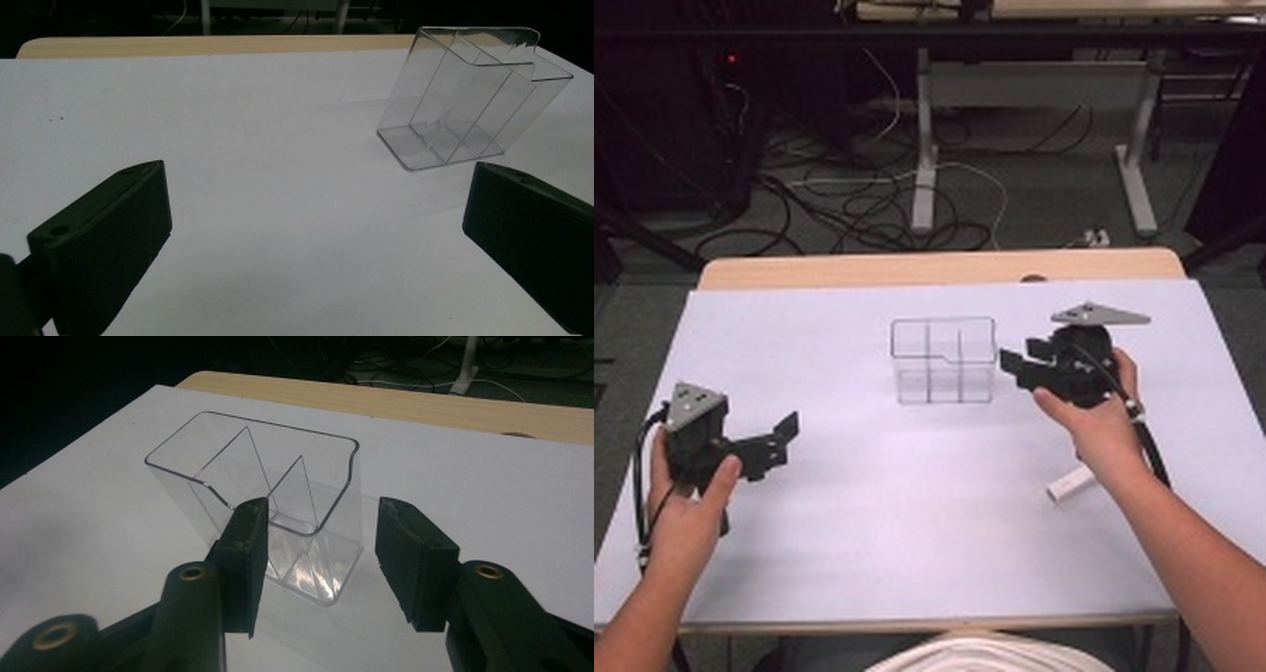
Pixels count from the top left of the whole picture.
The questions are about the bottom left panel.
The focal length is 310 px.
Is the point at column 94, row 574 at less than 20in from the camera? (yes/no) Yes.
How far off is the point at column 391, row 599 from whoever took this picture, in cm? 20.7
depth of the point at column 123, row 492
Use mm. 346
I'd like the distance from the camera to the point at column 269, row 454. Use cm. 21.4
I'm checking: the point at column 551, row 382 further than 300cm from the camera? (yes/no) No.
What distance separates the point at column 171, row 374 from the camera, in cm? 123.1
